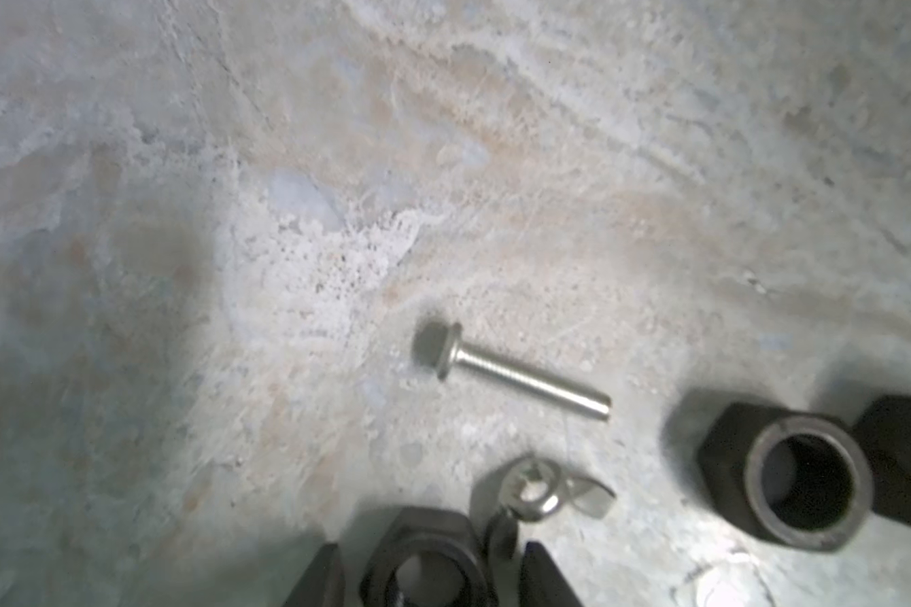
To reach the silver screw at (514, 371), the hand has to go right.
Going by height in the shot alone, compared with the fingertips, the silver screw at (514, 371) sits higher.
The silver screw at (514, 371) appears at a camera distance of 9.7 centimeters.
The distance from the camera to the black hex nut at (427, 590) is 9.4 centimeters.
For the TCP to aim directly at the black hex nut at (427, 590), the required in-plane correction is 0.0 centimeters right and 0.5 centimeters down.
